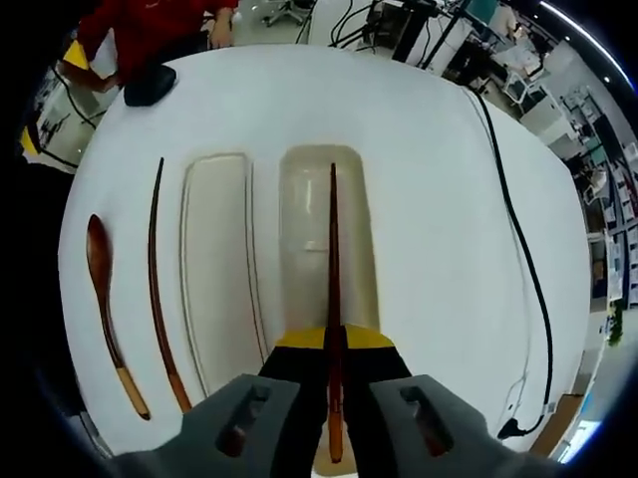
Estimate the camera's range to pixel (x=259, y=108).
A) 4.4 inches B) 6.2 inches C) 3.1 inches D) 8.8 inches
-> B
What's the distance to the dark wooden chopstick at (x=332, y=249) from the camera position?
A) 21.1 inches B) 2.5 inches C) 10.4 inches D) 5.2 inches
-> D
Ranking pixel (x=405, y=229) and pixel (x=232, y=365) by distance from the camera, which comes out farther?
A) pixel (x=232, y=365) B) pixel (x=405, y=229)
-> B
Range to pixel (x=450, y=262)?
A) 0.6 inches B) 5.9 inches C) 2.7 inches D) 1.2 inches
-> B
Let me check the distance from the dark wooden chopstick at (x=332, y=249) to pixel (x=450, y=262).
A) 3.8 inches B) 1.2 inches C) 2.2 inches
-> A
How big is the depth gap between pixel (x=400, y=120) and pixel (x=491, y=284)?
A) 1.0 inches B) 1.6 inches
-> A
